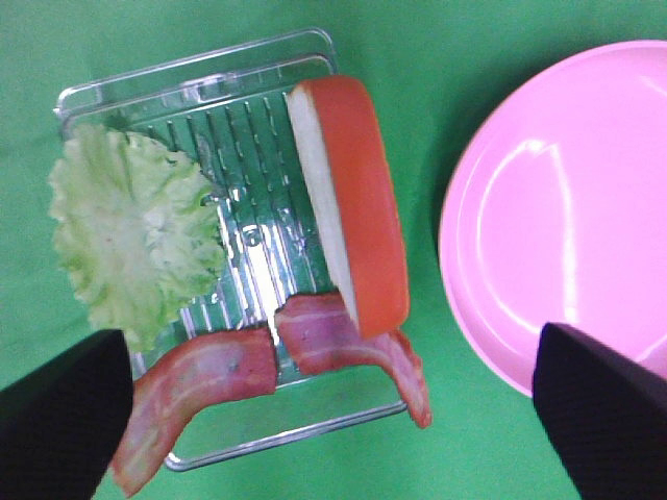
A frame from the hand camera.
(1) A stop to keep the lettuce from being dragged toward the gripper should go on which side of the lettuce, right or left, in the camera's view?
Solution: Right
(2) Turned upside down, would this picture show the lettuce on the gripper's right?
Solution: Yes
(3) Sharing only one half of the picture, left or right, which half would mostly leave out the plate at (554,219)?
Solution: Left
